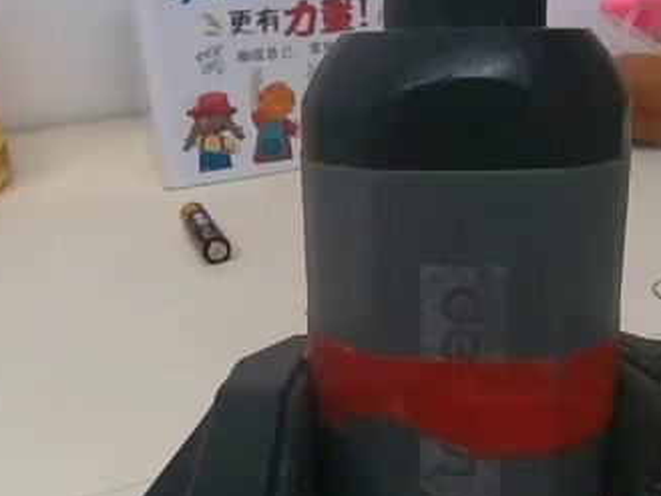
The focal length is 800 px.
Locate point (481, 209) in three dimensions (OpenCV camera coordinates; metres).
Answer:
(0.013, -0.003, 0.071)

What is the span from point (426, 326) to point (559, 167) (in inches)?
0.74

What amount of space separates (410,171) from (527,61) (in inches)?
0.56

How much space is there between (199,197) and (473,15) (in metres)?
0.374

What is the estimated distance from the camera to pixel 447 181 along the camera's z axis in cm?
7.1

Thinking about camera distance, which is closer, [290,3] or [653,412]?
[653,412]

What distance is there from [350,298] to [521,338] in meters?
0.017

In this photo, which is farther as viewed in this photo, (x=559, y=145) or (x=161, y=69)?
(x=161, y=69)

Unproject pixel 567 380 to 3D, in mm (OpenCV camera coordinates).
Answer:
(23, 13, 74)

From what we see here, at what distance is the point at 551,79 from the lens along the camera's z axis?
0.231 ft

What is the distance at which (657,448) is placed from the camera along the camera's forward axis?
0.234 feet

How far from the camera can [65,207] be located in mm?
442

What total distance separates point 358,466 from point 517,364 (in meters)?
0.020

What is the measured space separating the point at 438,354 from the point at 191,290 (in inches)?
11.14

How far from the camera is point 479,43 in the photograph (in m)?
0.071

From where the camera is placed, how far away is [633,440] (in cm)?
7.7

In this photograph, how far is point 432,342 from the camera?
0.073m

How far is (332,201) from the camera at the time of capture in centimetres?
7.7

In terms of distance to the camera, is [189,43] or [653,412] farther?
[189,43]

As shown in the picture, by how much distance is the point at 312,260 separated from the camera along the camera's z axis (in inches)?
3.24

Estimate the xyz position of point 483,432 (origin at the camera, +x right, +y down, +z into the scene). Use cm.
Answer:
(1.5, 1.8, 7.4)
